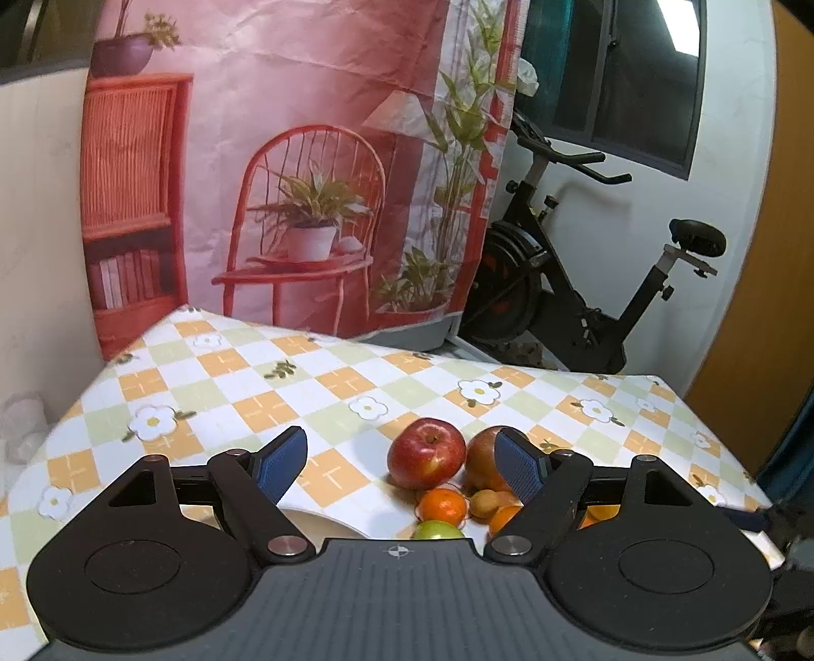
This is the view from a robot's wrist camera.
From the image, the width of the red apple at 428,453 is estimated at 2.8 in.
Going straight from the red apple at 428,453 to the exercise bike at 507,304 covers 48.3 in.
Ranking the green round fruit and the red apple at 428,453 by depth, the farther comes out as the red apple.
